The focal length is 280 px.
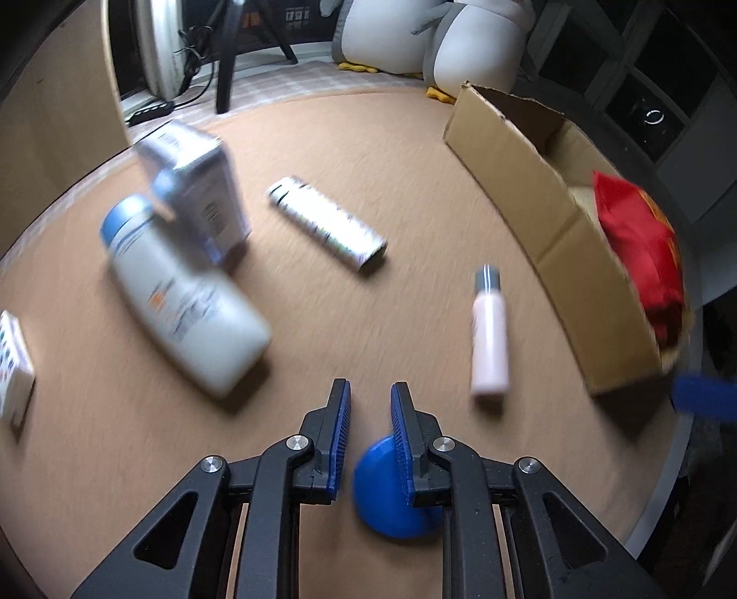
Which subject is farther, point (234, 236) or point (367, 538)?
point (234, 236)

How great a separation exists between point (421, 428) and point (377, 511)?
48 millimetres

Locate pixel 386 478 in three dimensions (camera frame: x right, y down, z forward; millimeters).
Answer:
(6, 70, 100)

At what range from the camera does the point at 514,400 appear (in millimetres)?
139

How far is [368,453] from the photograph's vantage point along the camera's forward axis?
0.110m

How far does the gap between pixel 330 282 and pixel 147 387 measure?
12.1cm

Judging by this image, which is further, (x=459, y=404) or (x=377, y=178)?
(x=377, y=178)

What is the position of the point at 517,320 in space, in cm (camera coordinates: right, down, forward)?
(9.2, 0.8, 16.1)

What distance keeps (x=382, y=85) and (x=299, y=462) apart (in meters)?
0.415

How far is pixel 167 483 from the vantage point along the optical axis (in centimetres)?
9.1

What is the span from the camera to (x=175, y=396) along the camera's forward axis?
0.114 m

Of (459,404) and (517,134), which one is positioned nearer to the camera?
(459,404)

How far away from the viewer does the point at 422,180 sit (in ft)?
0.655

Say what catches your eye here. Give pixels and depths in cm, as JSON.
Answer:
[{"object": "pale carton", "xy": [203, 194], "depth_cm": 10.5}]

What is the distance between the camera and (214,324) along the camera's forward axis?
11.2 centimetres

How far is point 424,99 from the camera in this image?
291 millimetres

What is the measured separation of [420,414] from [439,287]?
0.278 ft

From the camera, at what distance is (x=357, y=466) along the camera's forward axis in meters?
0.110
